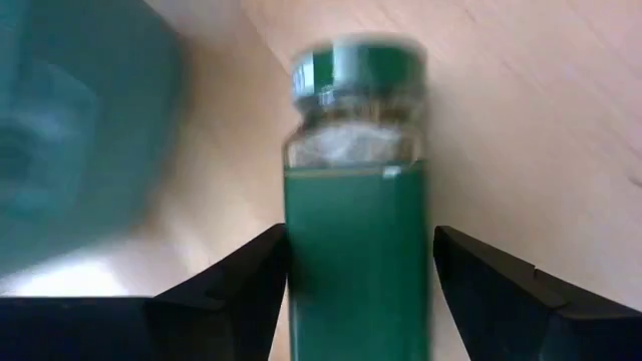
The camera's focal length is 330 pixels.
In the depth comparison of the green jar located at (x=357, y=271) and the spot at pixel (x=490, y=194), the closer one is the green jar located at (x=357, y=271).
In the depth comparison of the spot at pixel (x=195, y=280) and the spot at pixel (x=221, y=167), the closer one is the spot at pixel (x=195, y=280).
In the depth comparison of the spot at pixel (x=281, y=193) and the spot at pixel (x=578, y=221), the closer one is the spot at pixel (x=578, y=221).
The camera depth at the spot at pixel (x=583, y=31) is 10.9 cm.
The spot at pixel (x=126, y=55) lies at roughly 12.4 cm from the camera.
A straight line from the green jar located at (x=357, y=271) to the spot at pixel (x=221, y=167) would be 9.4 cm long.
